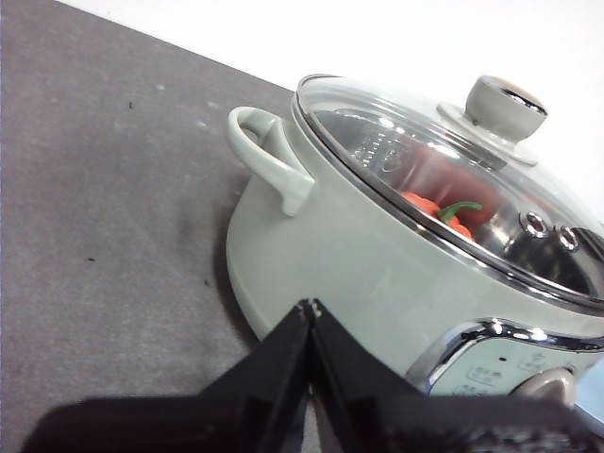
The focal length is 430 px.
To line the hand up with the knob at (506, 104), how far left or right, and how far up or down? Use centimetres. Roughly is fine. Don't use digits.
Eleven centimetres right, then five centimetres up

What is the remaining forward travel for the fingers to reach the knob at (506, 104)? Use centimetres. Roughly is fine. Don't use digits.
Fourteen centimetres

